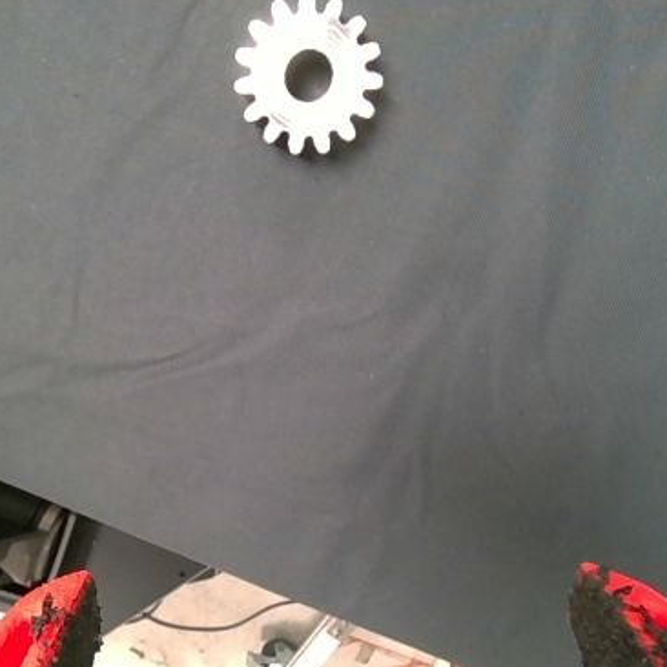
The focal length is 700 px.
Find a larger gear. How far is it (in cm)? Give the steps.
Location: (297, 31)
Endpoints: (252, 99), (374, 42)
Size in the image = sqrt((374 - 252)^2 + (99 - 42)^2) = 135 px
Real size ≈ 4.8 cm
Distance = focal length * real size / size in the image = 700 * 4.8 / 135 = 24.9 cm
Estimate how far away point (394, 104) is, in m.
0.267
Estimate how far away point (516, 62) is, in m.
0.258
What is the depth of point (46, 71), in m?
0.270
